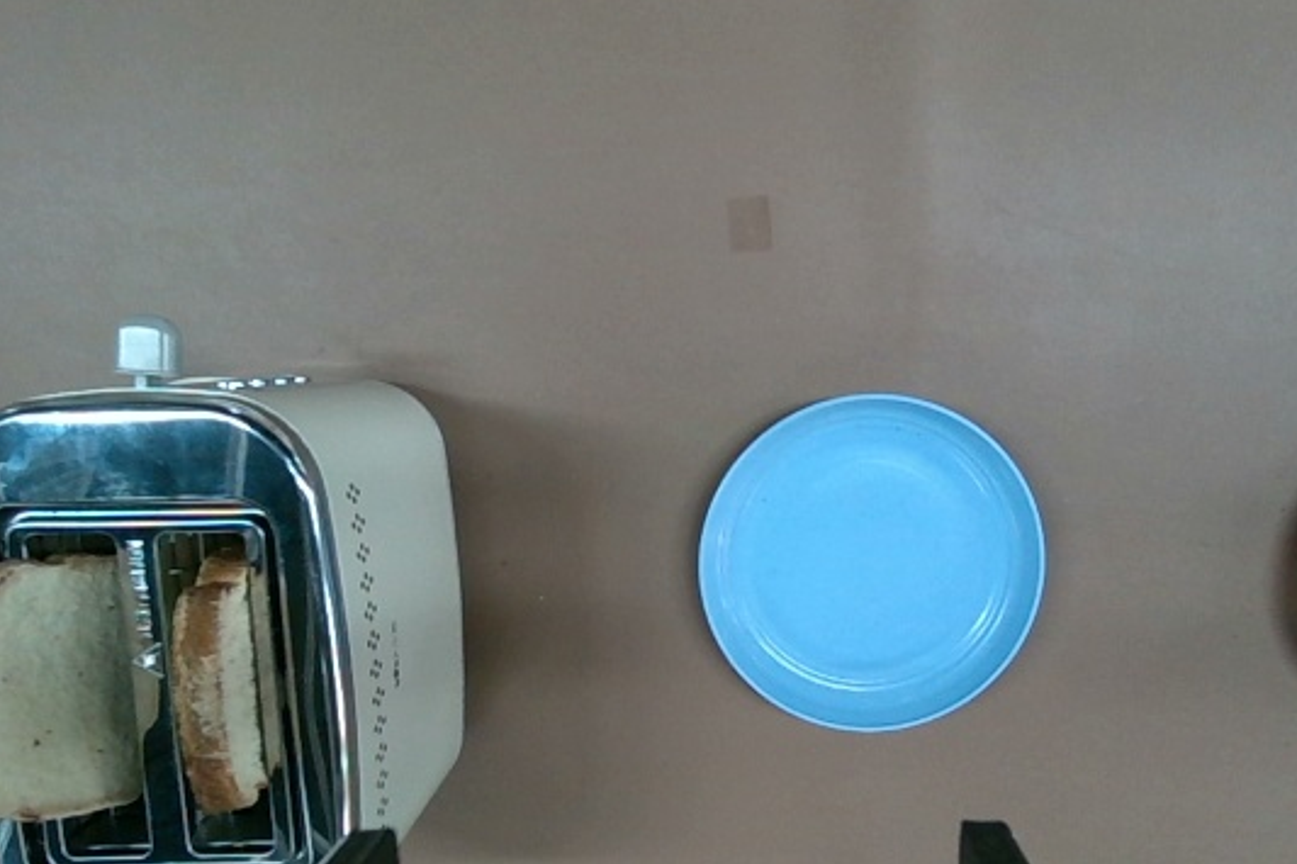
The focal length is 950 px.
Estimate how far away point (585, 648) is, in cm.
57.1
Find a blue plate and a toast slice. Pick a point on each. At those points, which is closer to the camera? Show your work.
Blue plate: pixel (869, 546), depth ≈ 55.8 cm
Toast slice: pixel (47, 680), depth ≈ 36.0 cm
Comparison: 36.0 < 55.8
Answer: toast slice
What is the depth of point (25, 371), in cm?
54.0
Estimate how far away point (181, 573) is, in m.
0.383
